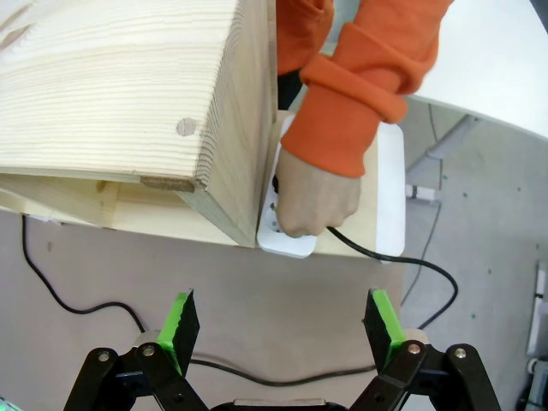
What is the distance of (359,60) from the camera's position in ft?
0.76

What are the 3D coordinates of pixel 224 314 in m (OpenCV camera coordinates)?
(-0.071, 0.147, 0.424)

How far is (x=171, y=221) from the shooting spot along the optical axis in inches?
15.01

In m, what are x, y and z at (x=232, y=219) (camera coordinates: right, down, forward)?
(-0.026, 0.004, 0.187)

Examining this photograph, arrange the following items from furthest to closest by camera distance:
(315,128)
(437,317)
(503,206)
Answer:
(503,206) → (437,317) → (315,128)

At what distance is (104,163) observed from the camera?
11.1cm

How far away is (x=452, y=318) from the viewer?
1.23 m

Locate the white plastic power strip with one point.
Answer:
(288,239)

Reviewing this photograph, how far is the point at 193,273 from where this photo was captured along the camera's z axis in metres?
0.44

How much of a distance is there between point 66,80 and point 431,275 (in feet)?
4.82

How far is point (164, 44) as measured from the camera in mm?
123

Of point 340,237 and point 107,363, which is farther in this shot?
point 340,237

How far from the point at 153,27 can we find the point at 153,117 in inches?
2.16

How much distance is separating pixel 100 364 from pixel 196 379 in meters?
0.39

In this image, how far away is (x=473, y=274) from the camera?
1.28 meters

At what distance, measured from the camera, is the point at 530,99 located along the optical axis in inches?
20.43

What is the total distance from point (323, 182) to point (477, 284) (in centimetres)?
142.4

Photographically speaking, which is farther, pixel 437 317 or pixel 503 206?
pixel 503 206
